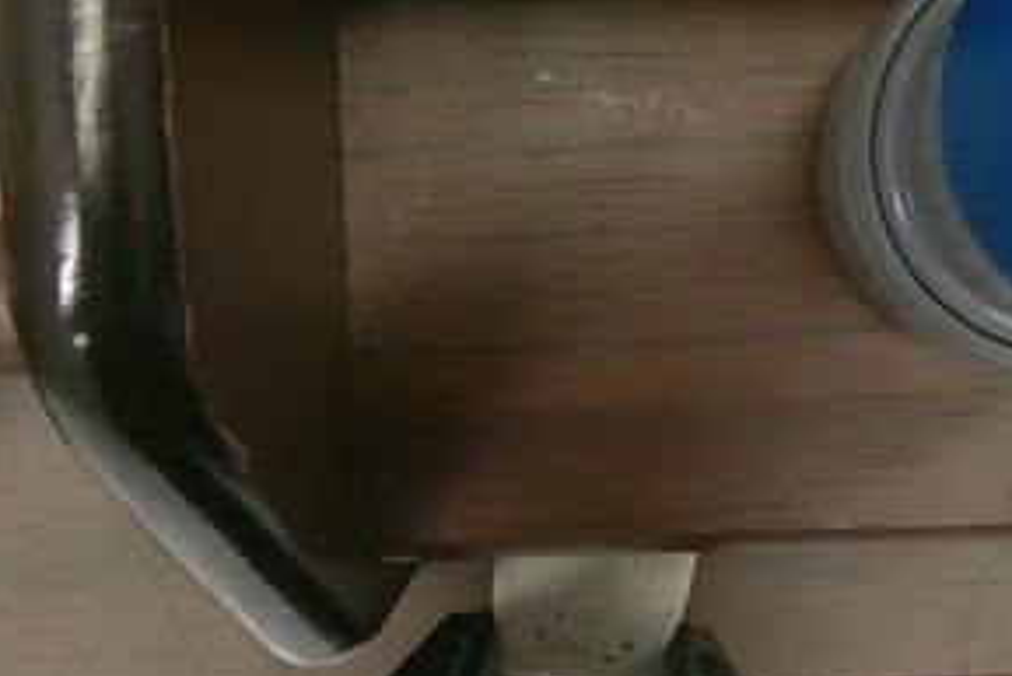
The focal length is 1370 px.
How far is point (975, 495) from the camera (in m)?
0.117
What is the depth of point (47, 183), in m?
0.067
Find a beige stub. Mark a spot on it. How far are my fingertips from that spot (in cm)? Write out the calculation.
Where the fingertips would meet: at (580, 654), depth ≈ 14.8 cm
Beige stub: at (590, 625), depth ≈ 14.0 cm
Forward = object depth - fingertip depth = 14.0 - 14.8 = -0.8 cm
Right of the fingertips ≈ 0.1 cm
Down from the fingertips ≈ -0.4 cm
Straight-line distance = √(forward² + right² + down²) = √((-0.8)² + 0.1² + (-0.4)²) = 0.9 cm
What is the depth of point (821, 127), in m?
0.112
